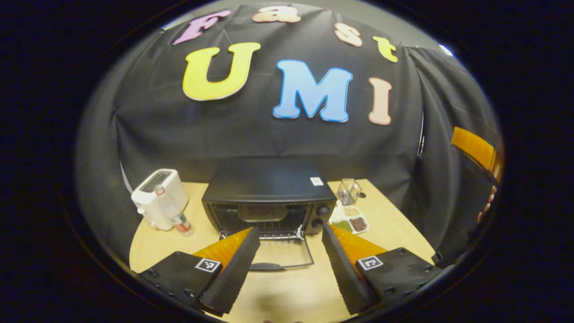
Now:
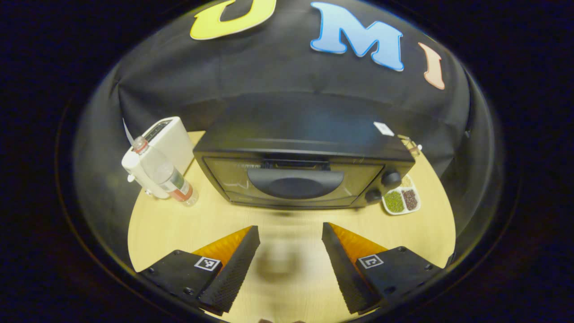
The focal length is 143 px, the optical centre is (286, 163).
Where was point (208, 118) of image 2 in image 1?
[195, 173]
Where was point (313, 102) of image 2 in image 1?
[272, 169]
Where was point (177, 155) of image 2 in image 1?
[178, 199]
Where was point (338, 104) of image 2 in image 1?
[289, 168]
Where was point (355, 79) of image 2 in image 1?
[309, 138]
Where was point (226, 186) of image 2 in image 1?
[220, 224]
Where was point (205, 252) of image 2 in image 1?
on the gripper
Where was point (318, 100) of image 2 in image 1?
[276, 166]
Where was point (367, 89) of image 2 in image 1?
[319, 145]
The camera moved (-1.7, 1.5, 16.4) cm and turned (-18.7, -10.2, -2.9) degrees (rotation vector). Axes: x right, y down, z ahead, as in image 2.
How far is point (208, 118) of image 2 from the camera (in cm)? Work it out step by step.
Same point in image 1: (195, 173)
Lens distortion: too large to triangulate
Depth ≈ 50.0 cm
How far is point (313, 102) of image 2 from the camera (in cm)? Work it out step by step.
Same point in image 1: (272, 169)
Lens distortion: too large to triangulate
Depth ≈ 26.1 cm
